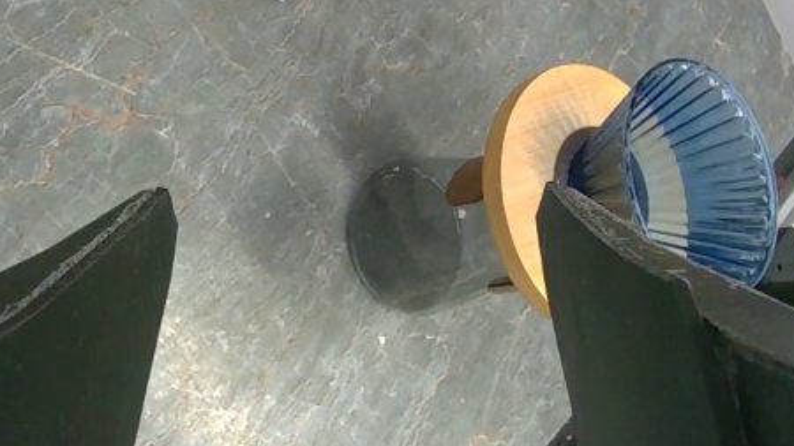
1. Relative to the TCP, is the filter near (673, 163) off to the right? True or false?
true
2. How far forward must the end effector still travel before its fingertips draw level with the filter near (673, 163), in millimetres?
That'd be 118 mm.
